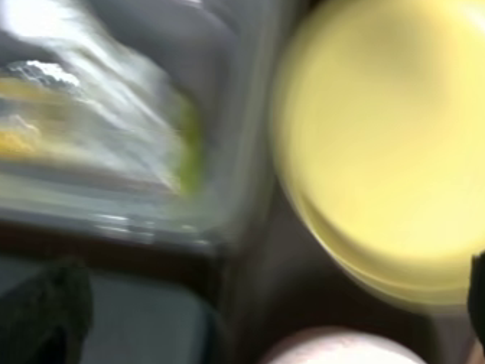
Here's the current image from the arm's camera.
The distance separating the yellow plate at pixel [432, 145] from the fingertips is 21.5 centimeters.
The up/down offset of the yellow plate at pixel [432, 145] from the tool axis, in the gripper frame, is 7.2 centimeters down.
